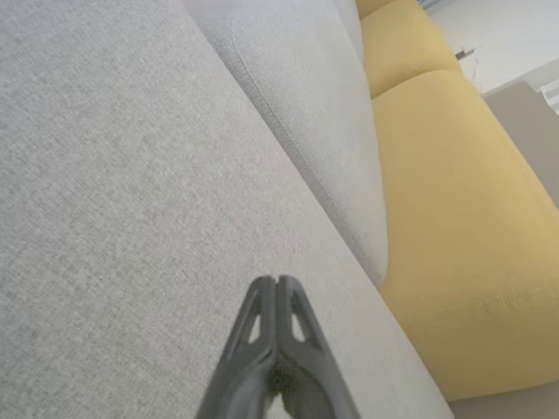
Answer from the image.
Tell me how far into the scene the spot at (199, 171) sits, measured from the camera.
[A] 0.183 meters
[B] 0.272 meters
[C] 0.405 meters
B
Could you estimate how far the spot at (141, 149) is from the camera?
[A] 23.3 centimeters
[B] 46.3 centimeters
A
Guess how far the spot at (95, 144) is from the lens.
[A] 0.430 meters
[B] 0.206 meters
B
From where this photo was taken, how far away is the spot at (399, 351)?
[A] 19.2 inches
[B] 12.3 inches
A
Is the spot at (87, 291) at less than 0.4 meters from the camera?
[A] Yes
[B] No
A
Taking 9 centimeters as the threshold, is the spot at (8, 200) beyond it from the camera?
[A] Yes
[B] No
A
